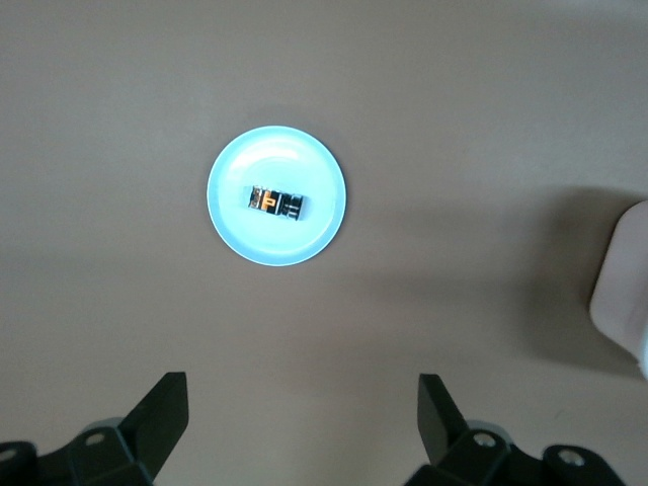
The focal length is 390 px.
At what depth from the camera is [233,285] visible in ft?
1.854

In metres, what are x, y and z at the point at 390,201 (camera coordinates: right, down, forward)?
(0.086, -0.062, 0.538)

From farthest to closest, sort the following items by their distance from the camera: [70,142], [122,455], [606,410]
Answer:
[606,410]
[70,142]
[122,455]

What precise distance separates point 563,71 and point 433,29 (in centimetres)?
17.6

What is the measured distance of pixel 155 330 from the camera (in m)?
0.581

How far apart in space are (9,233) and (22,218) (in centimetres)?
3.1

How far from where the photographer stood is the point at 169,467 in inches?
24.54

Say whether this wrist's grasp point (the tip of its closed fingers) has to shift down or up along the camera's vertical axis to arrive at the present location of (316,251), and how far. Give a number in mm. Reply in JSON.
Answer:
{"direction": "up", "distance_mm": 56}

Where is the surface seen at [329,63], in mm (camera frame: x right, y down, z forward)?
(3, -239, 508)

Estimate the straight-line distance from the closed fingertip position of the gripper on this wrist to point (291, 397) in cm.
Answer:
46.3

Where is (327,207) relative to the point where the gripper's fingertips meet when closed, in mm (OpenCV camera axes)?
(11, -117, 368)

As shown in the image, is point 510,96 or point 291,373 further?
point 291,373

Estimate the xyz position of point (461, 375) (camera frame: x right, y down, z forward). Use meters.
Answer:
(0.199, 0.190, 0.581)

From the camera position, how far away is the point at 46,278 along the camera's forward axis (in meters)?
0.571

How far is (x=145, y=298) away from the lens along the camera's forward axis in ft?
1.879

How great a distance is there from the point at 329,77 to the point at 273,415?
1.629 ft

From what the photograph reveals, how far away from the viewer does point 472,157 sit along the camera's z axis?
52.4cm

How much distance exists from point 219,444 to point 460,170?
0.549m

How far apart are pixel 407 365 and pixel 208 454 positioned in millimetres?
346

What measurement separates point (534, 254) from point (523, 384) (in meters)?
0.197

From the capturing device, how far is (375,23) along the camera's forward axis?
1.634 ft

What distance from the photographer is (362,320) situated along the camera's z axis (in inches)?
22.43

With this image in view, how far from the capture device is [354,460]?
61.1 centimetres

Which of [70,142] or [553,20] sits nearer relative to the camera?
[553,20]

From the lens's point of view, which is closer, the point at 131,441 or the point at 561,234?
the point at 131,441

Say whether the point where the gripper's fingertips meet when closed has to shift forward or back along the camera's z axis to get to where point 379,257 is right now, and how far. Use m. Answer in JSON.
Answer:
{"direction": "forward", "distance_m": 0.388}

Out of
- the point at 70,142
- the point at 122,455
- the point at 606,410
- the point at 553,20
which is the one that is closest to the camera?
the point at 122,455
